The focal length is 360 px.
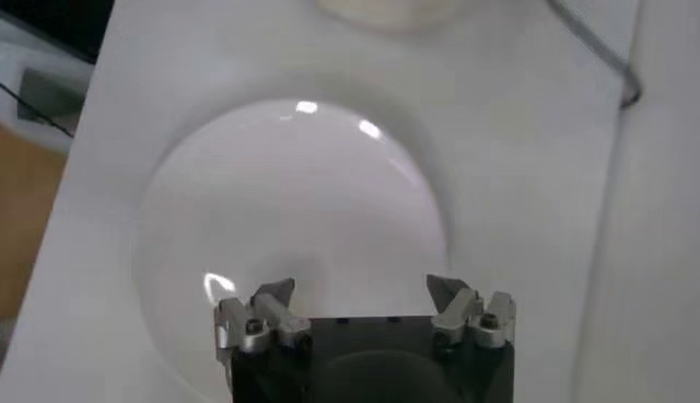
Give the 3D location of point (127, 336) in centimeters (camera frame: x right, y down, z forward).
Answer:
(-22.9, 13.1, 36.4)

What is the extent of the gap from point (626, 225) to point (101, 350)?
1.982ft

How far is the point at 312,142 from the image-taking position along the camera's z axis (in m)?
0.38

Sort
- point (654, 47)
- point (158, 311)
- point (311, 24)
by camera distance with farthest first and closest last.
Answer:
point (654, 47)
point (311, 24)
point (158, 311)

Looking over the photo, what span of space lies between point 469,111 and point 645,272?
0.29 metres

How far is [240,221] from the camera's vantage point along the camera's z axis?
14.93 inches

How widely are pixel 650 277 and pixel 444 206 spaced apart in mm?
273

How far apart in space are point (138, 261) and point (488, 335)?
32.9cm

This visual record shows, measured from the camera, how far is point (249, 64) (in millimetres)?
395

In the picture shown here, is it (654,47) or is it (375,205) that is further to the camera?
(654,47)

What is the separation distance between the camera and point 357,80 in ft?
1.34

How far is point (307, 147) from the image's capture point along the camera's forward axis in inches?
15.10

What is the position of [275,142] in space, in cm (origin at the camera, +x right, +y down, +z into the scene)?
(-8.1, -6.8, 37.8)

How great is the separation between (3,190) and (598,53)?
1474 millimetres

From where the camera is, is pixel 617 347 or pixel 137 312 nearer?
pixel 137 312

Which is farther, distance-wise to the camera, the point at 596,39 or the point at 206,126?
the point at 596,39

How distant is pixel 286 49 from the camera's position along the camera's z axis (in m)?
0.40

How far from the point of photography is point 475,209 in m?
0.41

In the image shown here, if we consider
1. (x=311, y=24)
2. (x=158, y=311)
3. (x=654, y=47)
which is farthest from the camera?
(x=654, y=47)

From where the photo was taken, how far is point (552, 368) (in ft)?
1.35

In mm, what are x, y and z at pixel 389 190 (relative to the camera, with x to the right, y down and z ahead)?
(41, -19, 390)

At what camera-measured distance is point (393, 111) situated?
410 millimetres

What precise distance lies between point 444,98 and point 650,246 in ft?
1.02
